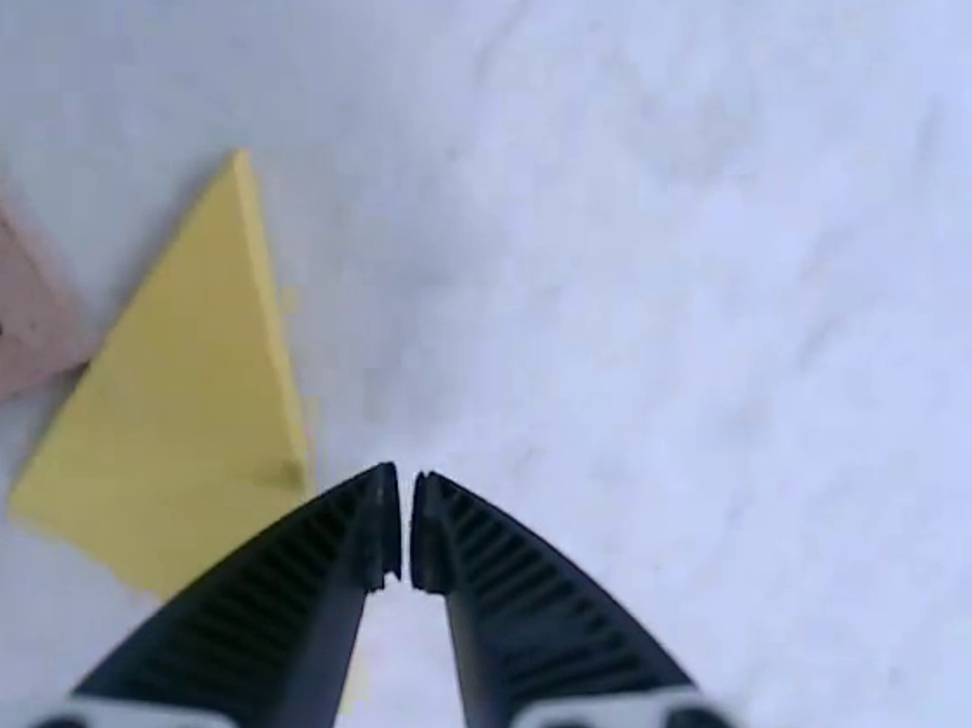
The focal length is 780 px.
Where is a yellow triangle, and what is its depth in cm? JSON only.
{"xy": [170, 459], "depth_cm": 13.9}
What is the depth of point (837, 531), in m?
0.146
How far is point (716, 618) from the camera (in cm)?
14.9
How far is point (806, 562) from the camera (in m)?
0.147
